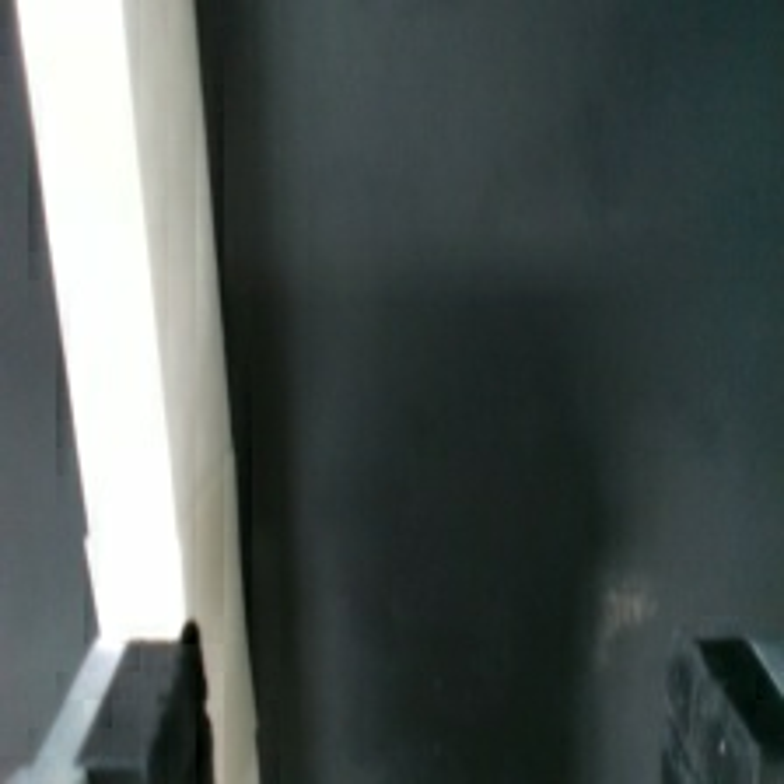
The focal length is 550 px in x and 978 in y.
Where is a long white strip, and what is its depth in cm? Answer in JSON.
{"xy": [117, 117], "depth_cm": 10.4}
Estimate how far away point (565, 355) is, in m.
0.133
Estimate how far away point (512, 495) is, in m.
0.141
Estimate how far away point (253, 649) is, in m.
0.160
